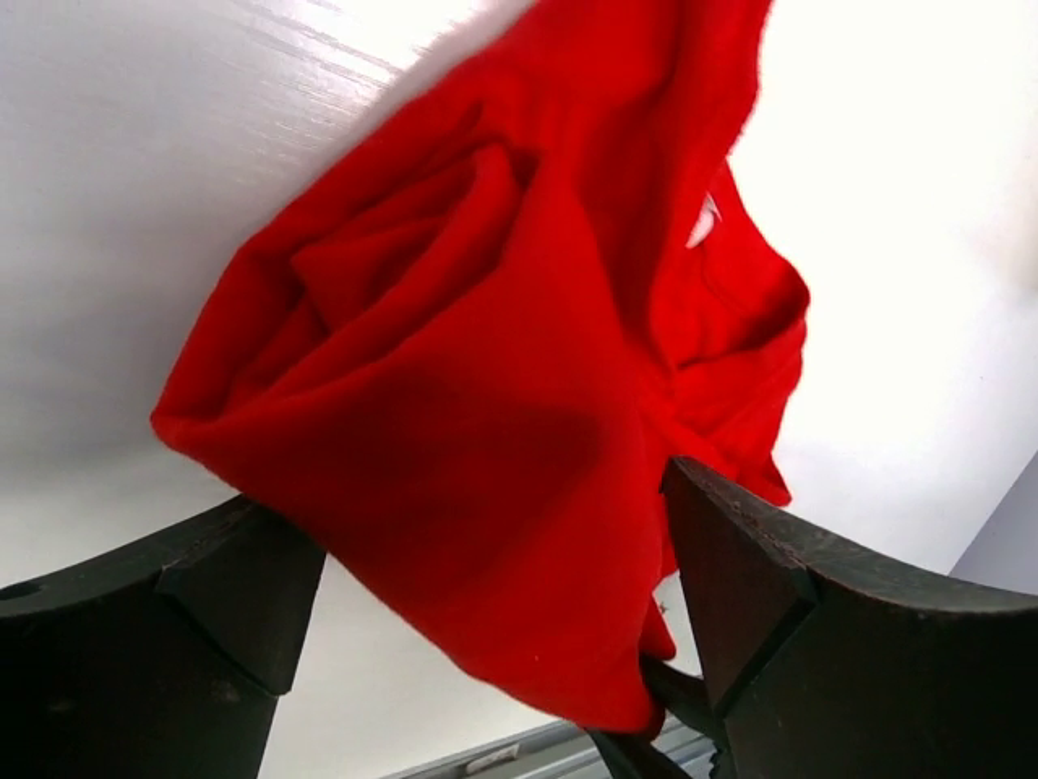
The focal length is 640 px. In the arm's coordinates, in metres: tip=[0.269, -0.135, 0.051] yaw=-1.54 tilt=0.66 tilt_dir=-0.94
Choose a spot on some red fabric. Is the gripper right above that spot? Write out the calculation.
Red fabric: pixel (433, 299)
Going straight down, the gripper lands at: (419, 389)
Gap right in the picture ≈ -0.010 m (as if seen from straight overhead; perspective puts the point's pixel right of the landing spot)
Gap up in the picture ≈ 0.041 m
Picture right, in the arm's axes = (cos(yaw), sin(yaw)) = (cos(-1.54), sin(-1.54)) = (0.031, -1.000)
Picture up, in the arm's axes = (-sin(yaw), cos(yaw)) = (1.000, 0.031)
Move = gap right · picture right + gap up · picture up = -0.010 · (0.031, -1.000) + 0.041 · (1.000, 0.031) = (0.041, 0.011) m
Target = tip + move = (0.269, -0.135) + (0.041, 0.011) = (0.310, -0.124) m
Length of the move = √(0.041² + 0.011²) = 0.042 m
Lined up (within 0.02 m)? 0.042 ≥ 0.02, so no
